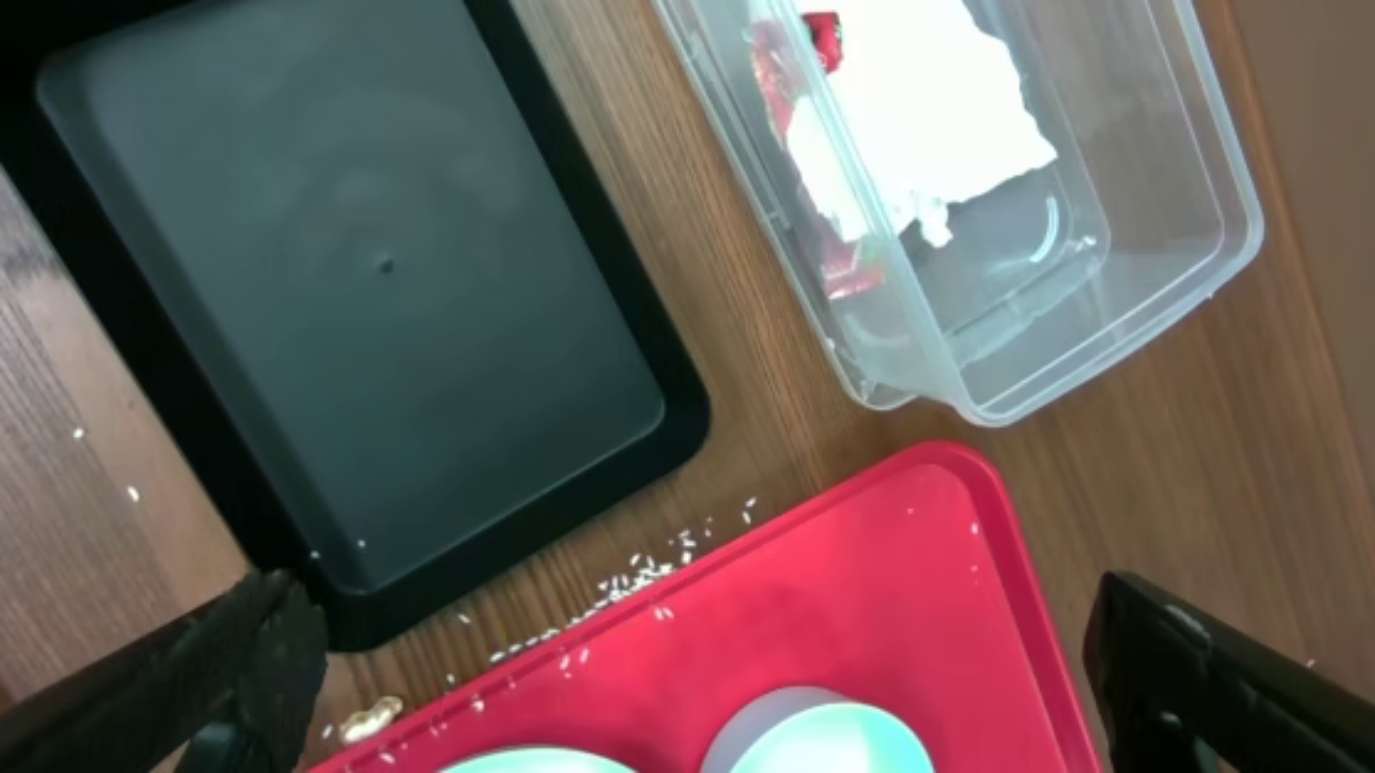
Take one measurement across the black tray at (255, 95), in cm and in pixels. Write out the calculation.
True span ≈ 20.3 cm
Opposite edges: (122, 351), (554, 93)
Apparent span = √((554 − 122)² + (351 − 93)²) = 503 px
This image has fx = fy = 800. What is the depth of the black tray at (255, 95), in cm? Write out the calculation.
Distance = focal length × true span / apparent span = 800 × 20.3 / 503 = 32.3 cm
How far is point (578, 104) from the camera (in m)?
0.372
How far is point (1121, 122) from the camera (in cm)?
40.8
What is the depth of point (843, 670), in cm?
41.7
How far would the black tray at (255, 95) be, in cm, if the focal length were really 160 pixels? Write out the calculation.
Distance = focal length × true span / apparent span = 160 × 20.3 / 503 = 6.5 cm
